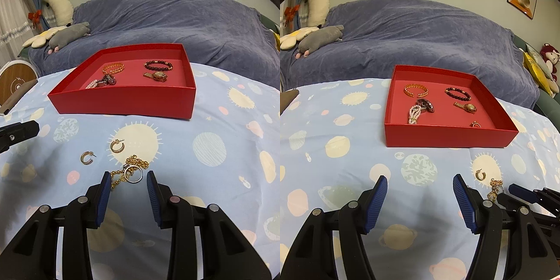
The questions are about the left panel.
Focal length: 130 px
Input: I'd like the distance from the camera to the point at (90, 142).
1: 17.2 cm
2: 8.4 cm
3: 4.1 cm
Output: 1
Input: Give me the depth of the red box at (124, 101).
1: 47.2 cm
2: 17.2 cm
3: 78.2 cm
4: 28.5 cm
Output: 2
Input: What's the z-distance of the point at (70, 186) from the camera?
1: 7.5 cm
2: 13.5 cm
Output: 2
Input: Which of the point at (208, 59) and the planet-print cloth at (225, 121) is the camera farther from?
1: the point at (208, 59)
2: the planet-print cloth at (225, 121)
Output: 1
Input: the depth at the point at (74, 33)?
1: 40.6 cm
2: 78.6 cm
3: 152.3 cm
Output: 2
